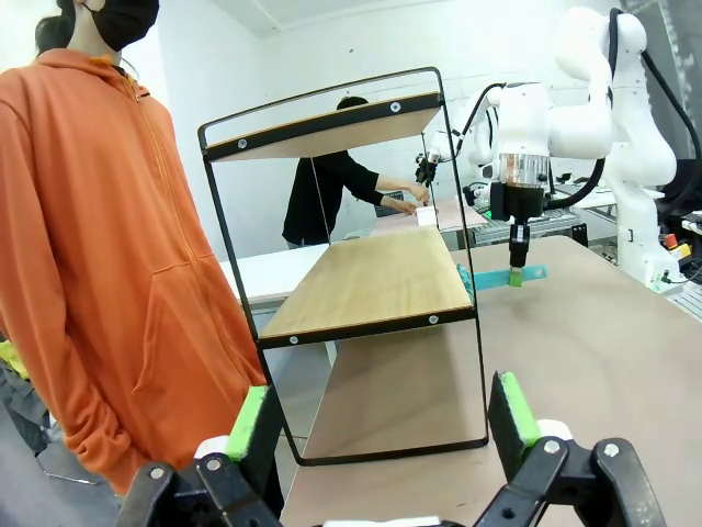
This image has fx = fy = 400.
| 3D distance between the point at (523, 67) and the point at (70, 358) | 396.5 cm |
| farther item, the point at (163, 153) vs the point at (643, 265) | The point at (643, 265) |
| the point at (523, 67) observed depth | 317.4 cm |
| measured depth of the point at (56, 298) | 37.1 cm |
